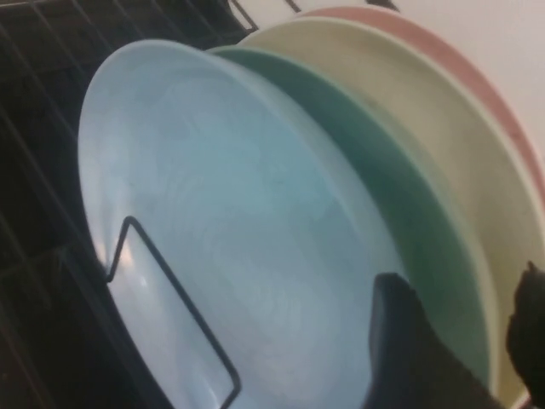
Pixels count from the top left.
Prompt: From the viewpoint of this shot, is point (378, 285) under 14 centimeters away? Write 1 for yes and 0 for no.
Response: 1

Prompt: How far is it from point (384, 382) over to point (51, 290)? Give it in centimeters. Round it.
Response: 24 centimeters

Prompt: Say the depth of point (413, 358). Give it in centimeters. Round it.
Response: 8 centimeters

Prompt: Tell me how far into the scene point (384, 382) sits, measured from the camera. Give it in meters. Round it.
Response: 0.07 meters

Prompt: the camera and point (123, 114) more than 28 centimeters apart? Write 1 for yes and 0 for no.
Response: 0

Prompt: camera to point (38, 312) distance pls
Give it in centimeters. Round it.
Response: 27 centimeters

